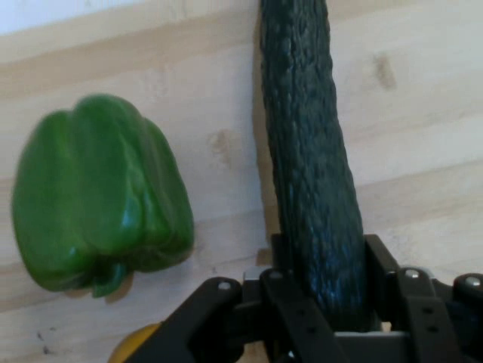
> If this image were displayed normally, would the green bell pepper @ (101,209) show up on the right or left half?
left
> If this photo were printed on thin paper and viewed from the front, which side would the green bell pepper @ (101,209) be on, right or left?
left
